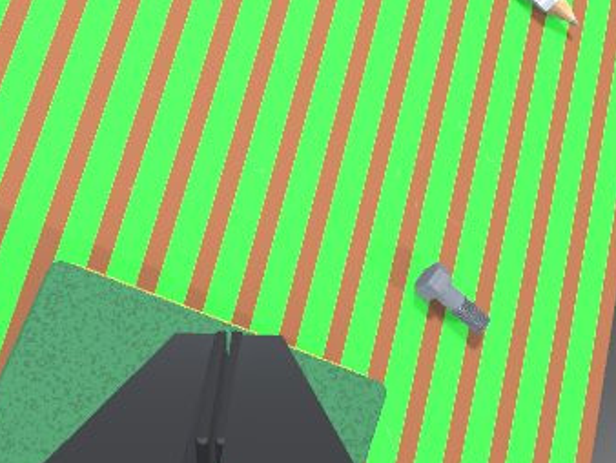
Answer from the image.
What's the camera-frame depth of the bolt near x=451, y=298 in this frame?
22.6cm
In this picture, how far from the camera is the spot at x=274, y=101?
22.5cm
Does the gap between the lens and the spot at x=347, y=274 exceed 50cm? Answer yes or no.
no
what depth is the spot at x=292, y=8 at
23.0cm
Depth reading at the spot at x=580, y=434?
24.6cm
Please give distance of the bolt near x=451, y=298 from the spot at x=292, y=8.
12.2cm
